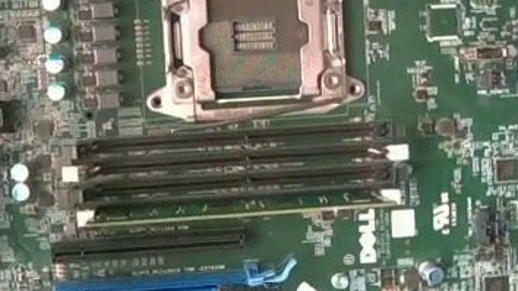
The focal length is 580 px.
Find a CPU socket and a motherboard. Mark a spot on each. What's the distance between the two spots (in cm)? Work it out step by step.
CPU socket: pixel (250, 21), depth: about 27.0 cm
Motherboard: pixel (229, 75), depth: about 27.0 cm
Gap across the image: about 2.7 cm
Depth gap = 27.0 - 27.0 = 0.0 cm
Straight-line distance = sqrt(gap across the image^2 + depth gap^2) = sqrt(2.7^2 + 0.0^2) = 2.7 cm
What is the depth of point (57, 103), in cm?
27.0
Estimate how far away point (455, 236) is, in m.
0.28
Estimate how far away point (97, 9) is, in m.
0.26
